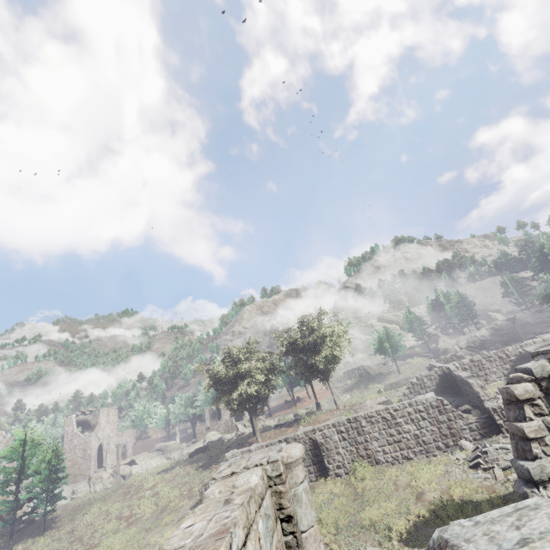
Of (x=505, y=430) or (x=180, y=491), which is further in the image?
(x=180, y=491)

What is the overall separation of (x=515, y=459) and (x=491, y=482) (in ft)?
18.5

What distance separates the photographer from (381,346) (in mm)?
53594

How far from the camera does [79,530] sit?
23.7m

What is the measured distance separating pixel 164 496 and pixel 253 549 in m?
27.6

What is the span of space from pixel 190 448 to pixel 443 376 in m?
40.1

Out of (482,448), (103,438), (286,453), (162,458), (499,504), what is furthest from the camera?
(103,438)

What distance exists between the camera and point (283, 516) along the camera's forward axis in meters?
4.39

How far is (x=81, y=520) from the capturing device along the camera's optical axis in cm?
2627

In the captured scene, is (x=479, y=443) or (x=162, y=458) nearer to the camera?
(x=479, y=443)

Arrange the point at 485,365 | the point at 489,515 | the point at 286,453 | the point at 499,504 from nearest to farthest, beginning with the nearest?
the point at 489,515, the point at 286,453, the point at 499,504, the point at 485,365

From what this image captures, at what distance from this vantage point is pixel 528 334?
42.3 metres

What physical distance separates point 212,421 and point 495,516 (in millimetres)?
65807

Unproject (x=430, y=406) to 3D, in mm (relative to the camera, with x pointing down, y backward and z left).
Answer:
(7826, -16422, -9314)

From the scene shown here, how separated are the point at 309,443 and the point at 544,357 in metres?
14.1

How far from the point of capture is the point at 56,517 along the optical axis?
98.4ft

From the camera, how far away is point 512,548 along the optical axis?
108cm

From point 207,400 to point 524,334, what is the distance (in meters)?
63.5

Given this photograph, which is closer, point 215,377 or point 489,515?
point 489,515

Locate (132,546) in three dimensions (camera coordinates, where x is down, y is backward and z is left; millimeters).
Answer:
(17808, -18062, 9342)

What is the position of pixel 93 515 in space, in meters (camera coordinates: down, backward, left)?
(22.68, -25.97, 17.16)

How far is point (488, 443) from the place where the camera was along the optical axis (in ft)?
46.9

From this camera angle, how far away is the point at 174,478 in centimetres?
2811
